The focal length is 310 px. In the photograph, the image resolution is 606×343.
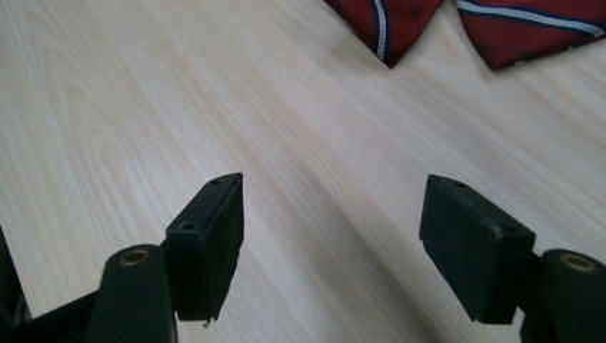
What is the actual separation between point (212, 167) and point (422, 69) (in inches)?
4.51

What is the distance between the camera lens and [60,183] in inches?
6.69

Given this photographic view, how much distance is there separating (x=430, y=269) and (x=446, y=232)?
0.158ft

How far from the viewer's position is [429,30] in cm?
15.6

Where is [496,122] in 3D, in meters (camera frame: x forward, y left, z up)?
(0.138, -0.087, 0.022)

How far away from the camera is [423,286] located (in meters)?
0.124

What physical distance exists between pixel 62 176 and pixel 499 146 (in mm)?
223

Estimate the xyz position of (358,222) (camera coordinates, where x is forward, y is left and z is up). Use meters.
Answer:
(0.136, -0.025, -0.022)

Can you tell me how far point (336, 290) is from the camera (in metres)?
0.129

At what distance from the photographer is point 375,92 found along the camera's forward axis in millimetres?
152

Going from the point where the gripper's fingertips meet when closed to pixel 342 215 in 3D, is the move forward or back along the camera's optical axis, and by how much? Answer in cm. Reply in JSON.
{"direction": "forward", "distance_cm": 2.6}

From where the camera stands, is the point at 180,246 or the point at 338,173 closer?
the point at 180,246

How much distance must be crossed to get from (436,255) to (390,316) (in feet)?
0.152

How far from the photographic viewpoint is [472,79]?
0.145 m

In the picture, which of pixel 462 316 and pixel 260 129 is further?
pixel 260 129

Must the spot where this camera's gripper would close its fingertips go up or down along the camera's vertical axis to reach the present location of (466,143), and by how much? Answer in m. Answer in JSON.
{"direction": "up", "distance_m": 0.021}

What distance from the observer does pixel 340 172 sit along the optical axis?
0.144 metres

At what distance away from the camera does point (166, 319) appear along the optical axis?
51 millimetres

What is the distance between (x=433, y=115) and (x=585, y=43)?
7.3 cm

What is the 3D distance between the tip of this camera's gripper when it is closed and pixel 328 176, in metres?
0.033

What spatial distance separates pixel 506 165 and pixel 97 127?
21.0cm

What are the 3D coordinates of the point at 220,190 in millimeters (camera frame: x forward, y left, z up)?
(88, 23, -5)

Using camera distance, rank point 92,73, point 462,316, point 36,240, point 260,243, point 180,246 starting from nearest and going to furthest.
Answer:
point 180,246 → point 462,316 → point 260,243 → point 36,240 → point 92,73

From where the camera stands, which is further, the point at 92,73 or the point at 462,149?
the point at 92,73

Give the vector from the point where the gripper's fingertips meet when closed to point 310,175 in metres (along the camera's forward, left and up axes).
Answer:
(0.034, 0.005, 0.007)

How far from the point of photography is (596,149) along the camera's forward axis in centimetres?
12.7

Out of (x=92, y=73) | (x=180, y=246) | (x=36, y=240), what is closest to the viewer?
(x=180, y=246)
